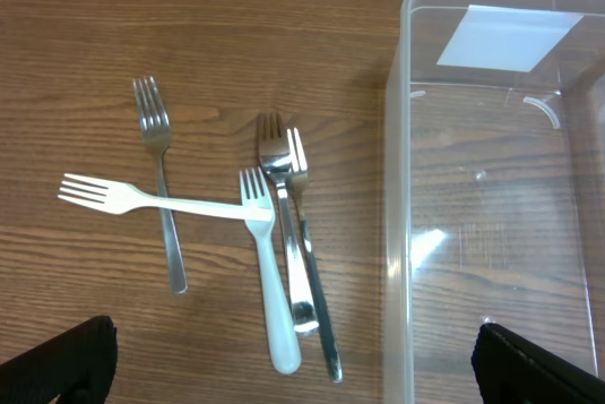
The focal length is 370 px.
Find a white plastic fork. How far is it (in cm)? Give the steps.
Position in the image: (113, 197)
Endpoints: (60, 188), (241, 219)
Span in the image = √((241 − 60)² + (219 − 188)²) = 184 px
True span ≈ 15.8 cm
Depth = focal length × true span / span in the image = 370 × 15.8 / 184 = 31.8 cm
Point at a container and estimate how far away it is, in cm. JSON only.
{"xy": [520, 114], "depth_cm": 32.8}
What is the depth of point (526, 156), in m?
0.319
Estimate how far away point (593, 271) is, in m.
0.295
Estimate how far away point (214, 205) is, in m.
0.303
